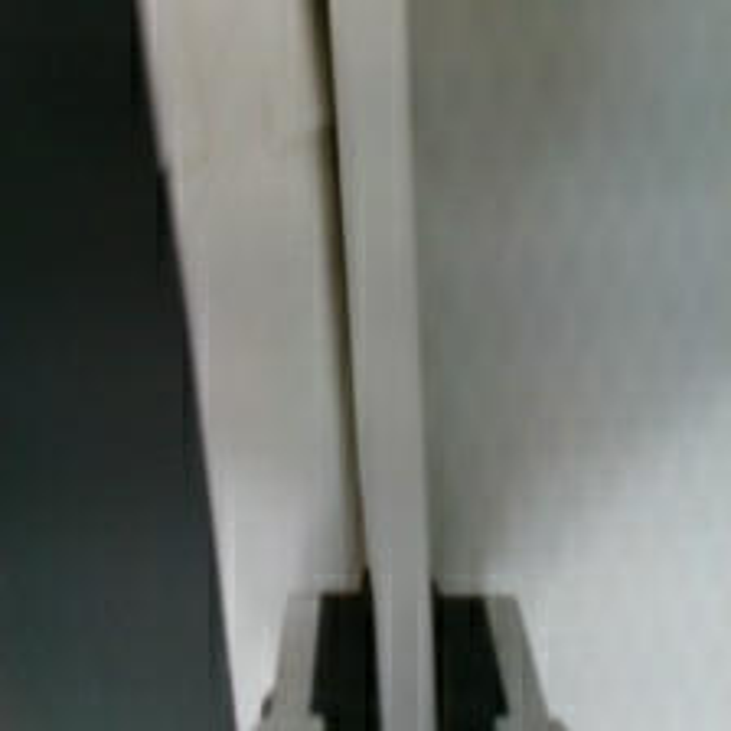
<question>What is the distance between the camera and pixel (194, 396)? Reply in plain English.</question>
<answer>Depth: 0.113 meters.</answer>
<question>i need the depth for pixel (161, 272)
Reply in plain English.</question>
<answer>About 0.109 meters from the camera.</answer>
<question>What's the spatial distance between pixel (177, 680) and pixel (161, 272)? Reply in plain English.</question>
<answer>0.053 meters</answer>
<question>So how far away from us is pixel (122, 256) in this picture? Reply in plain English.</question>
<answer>Approximately 0.106 meters.</answer>
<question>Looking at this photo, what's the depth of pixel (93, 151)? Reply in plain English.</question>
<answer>Pixel (93, 151) sits about 0.101 meters away.</answer>
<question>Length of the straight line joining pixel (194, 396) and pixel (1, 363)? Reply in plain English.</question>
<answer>The distance is about 0.039 meters.</answer>
